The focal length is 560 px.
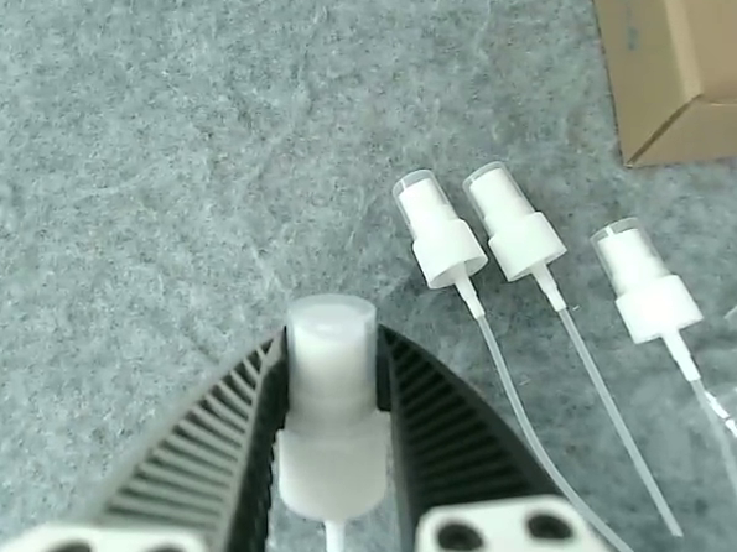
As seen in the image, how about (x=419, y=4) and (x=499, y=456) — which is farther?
(x=419, y=4)

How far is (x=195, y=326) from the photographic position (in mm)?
209

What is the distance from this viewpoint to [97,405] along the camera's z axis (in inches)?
8.14

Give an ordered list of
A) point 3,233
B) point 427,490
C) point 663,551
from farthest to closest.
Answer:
1. point 3,233
2. point 663,551
3. point 427,490

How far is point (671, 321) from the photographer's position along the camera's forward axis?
175 mm

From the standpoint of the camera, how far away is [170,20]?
23.9cm

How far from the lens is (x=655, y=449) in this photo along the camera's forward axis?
184mm

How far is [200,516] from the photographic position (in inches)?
3.12

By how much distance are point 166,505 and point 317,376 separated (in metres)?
0.047

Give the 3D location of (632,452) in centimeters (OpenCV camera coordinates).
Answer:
(8.7, 5.8, 18.5)

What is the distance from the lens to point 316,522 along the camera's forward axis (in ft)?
0.624

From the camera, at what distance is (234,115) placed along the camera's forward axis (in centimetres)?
22.5

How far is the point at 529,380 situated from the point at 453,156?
8.6cm

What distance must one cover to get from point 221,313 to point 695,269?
0.169 metres

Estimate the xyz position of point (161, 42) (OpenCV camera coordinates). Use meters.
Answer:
(-0.087, -0.098, 0.237)

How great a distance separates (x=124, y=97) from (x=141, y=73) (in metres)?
0.012

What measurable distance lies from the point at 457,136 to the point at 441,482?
0.154 meters

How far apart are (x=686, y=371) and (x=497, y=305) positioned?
63 mm

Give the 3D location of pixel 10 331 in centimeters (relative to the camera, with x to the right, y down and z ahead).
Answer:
(-13.9, 2.1, 21.7)

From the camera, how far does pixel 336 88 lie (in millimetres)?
222

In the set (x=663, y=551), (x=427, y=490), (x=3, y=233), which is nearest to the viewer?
(x=427, y=490)

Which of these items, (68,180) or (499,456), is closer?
(499,456)
